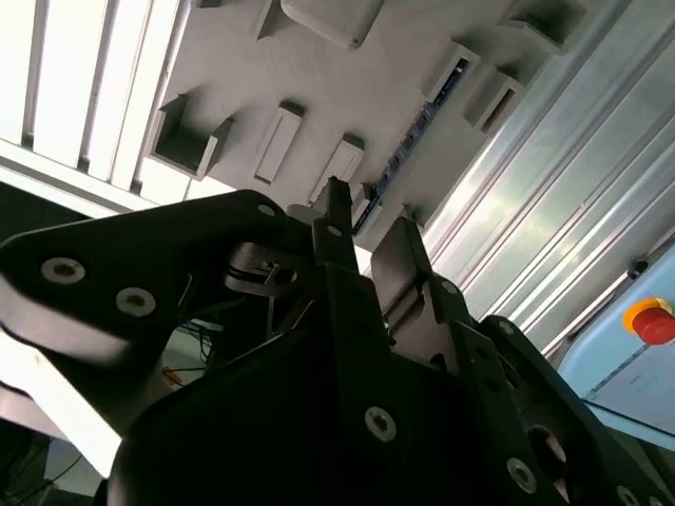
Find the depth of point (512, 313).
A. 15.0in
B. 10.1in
A.

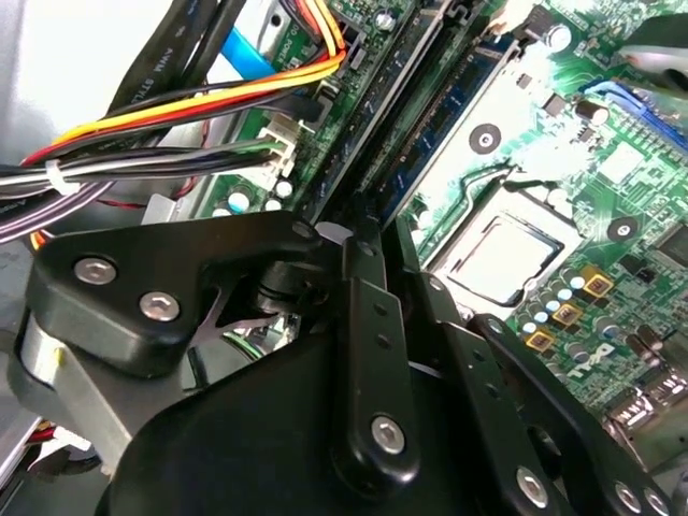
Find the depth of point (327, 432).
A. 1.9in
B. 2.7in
B.

